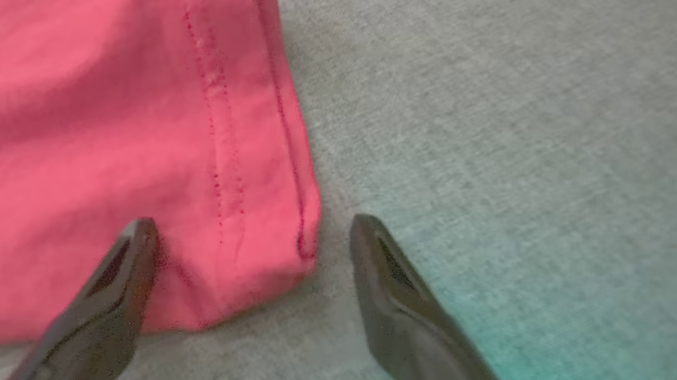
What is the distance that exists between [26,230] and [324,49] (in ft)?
0.296

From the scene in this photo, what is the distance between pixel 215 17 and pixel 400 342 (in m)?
0.084

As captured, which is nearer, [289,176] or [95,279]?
[95,279]

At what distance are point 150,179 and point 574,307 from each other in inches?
3.47

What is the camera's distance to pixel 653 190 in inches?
4.30

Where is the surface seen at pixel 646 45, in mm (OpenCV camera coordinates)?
(77, -37, 135)

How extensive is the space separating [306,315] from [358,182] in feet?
0.109

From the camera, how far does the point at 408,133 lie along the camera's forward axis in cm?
11.9

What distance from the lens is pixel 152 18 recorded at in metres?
0.110

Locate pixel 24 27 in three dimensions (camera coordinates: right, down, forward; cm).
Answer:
(-8.8, -4.6, 12.0)

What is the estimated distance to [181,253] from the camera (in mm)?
96

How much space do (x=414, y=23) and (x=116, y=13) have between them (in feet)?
0.268

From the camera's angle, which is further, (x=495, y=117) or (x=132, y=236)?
(x=495, y=117)

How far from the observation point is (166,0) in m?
0.111

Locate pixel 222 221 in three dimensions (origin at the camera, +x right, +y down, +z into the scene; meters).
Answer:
(-0.025, 0.007, 0.099)

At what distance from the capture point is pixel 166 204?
0.101 m

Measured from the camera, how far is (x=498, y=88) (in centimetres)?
12.7

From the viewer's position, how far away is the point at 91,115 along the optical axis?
0.109 meters

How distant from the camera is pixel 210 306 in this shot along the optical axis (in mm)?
91

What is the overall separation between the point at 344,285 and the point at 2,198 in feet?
0.267
